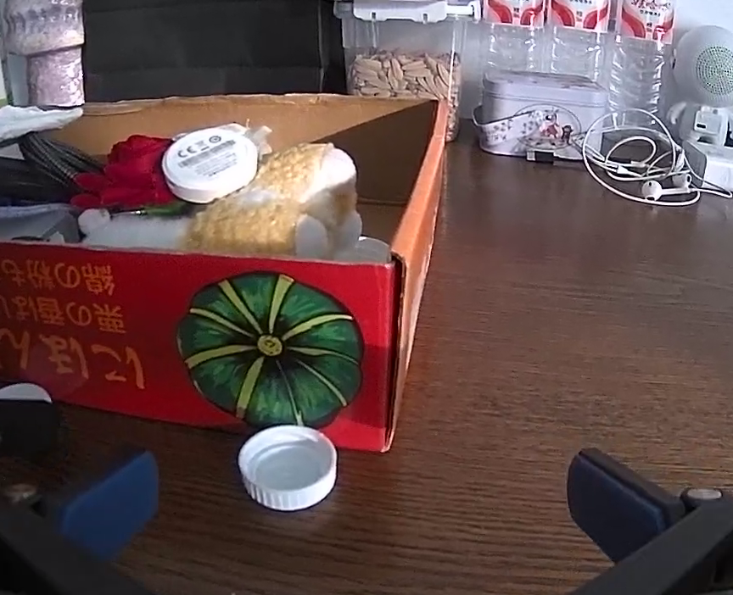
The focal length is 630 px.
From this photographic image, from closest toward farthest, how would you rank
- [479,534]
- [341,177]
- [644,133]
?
[479,534] → [341,177] → [644,133]

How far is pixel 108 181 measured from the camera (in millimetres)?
264

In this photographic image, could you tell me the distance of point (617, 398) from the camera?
0.232 meters

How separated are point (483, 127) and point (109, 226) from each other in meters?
0.343

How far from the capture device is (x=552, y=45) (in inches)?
21.36

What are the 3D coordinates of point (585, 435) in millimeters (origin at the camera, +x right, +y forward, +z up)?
(78, 213, -49)

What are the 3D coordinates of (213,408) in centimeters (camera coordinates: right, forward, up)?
(-5.2, 20.7, -3.7)

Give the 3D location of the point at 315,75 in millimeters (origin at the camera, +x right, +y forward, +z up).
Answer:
(-45, 535, 197)

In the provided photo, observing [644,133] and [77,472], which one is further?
[644,133]

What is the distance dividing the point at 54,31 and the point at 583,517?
2.159 ft

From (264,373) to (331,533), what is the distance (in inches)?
2.11

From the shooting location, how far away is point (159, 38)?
55.2cm

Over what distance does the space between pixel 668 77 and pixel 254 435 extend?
535 millimetres

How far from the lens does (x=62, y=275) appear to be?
0.188 meters

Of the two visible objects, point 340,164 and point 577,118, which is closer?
point 340,164

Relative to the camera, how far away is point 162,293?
0.185m

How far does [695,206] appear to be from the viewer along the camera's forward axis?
42.5 cm

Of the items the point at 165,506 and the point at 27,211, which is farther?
the point at 27,211

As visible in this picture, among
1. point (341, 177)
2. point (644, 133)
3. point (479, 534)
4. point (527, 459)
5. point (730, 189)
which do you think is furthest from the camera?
point (644, 133)

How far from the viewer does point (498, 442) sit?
212 mm

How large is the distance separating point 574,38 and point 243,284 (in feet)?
1.599

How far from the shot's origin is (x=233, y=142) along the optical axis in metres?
0.265

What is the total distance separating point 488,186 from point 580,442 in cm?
26.7
